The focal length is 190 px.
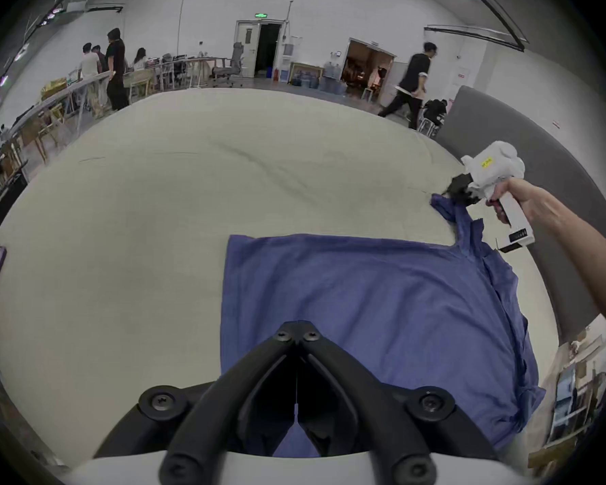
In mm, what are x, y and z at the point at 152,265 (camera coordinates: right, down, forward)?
(-168, 28, 173)

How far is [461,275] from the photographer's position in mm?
266

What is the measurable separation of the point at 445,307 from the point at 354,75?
7870 mm

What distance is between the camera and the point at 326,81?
4.317m

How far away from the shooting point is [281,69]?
431.0cm

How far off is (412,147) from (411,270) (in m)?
0.688

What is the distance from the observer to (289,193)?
0.966 ft

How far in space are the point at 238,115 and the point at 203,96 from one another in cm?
42.9

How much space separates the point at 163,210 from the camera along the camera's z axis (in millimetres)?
223

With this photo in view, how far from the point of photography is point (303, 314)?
0.182 meters

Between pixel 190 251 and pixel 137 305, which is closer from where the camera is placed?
pixel 137 305

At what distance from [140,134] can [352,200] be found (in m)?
0.582

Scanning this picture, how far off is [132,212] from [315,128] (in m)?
0.520

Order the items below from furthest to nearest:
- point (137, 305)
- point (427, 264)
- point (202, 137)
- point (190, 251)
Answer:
1. point (202, 137)
2. point (427, 264)
3. point (190, 251)
4. point (137, 305)

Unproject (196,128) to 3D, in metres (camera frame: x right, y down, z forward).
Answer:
(-0.278, -0.302, 0.403)

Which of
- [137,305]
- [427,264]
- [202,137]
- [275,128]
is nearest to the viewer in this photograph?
[137,305]

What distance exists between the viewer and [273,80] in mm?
4643

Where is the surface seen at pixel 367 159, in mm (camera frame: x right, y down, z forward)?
(167, -212, 451)

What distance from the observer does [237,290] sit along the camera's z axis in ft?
0.601

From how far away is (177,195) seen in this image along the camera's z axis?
0.244m

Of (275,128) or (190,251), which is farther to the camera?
(275,128)

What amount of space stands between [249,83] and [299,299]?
583.6 centimetres

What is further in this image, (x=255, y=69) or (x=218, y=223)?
(x=255, y=69)
